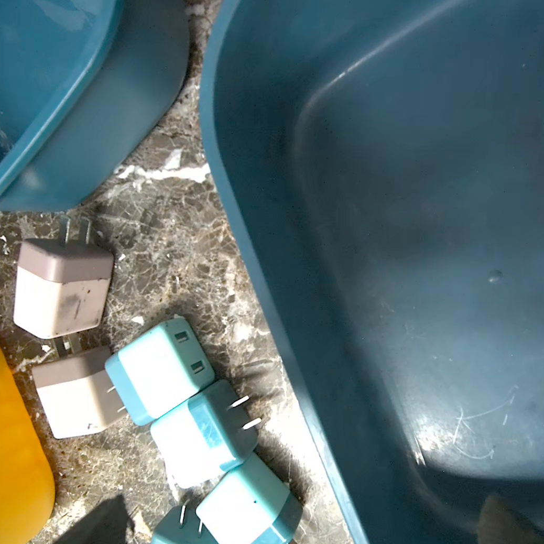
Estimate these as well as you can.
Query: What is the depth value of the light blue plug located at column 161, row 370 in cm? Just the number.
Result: 18.8
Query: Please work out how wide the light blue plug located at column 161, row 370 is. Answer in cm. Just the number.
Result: 5.0
